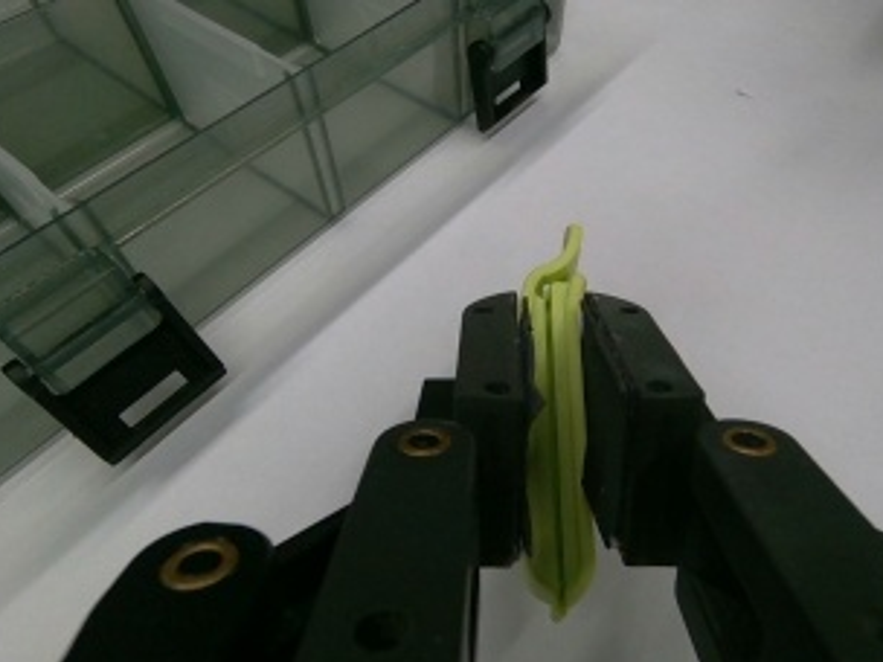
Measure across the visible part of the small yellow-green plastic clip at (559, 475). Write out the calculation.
Physical size ≈ 5.4 cm
Edges: (557, 257), (561, 617)
Size in the image = sqrt((561 - 557)^2 + (617 - 257)^2) = 360 px
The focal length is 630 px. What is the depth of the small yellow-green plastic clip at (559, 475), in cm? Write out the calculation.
Depth = focal length * physical size / size in the image = 630 * 5.4 / 360 = 9.4 cm
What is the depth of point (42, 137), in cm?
15.0
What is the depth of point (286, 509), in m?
0.118
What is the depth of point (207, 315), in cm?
13.9
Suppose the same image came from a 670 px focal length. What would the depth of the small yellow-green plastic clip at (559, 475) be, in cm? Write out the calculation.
Depth = focal length * physical size / size in the image = 670 * 5.4 / 360 = 10.1 cm
